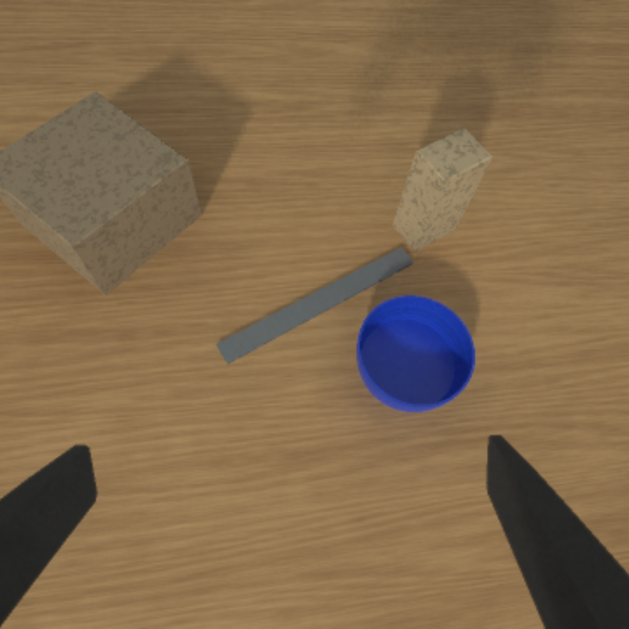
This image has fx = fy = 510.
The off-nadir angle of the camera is 26°.
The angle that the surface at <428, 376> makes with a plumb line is 90°.
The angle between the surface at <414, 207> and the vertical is 0°.
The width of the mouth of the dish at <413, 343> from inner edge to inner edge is 0.07 meters.
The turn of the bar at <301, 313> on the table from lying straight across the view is 32°.
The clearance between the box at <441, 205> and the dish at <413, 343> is 0.05 meters.
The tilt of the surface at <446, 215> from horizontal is 90°.
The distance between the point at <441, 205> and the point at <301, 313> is 0.11 meters.
